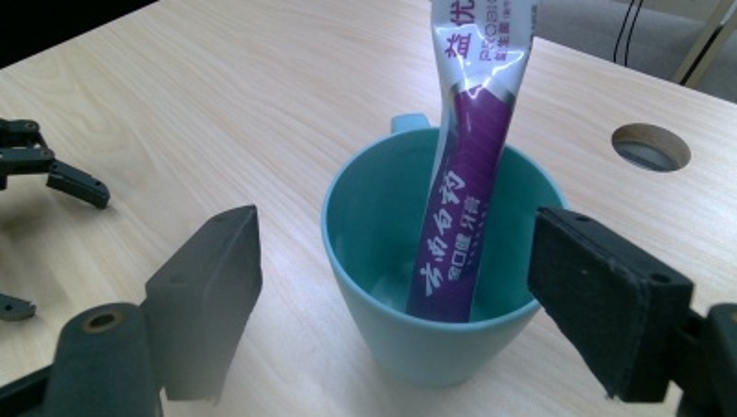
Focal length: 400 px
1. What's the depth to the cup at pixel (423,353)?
It's 14.2 centimetres away.
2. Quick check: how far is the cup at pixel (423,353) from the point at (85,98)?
Roughly 41.6 centimetres in a straight line.
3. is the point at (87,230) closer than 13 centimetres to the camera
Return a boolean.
False
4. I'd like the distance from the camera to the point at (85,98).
38.4 centimetres.
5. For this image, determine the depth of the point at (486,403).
19.4 centimetres from the camera.
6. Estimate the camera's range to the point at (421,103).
33.8 centimetres or so.
